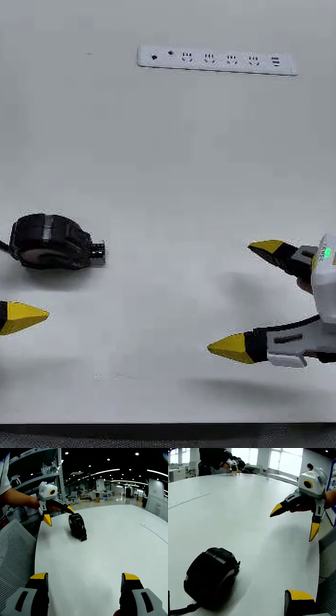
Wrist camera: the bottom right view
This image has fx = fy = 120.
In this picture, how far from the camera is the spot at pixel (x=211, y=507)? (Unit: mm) 443
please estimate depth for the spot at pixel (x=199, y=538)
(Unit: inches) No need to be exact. 11
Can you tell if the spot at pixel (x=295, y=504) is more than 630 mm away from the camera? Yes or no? no
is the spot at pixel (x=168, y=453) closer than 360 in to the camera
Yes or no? yes
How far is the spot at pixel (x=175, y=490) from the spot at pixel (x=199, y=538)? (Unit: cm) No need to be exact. 58
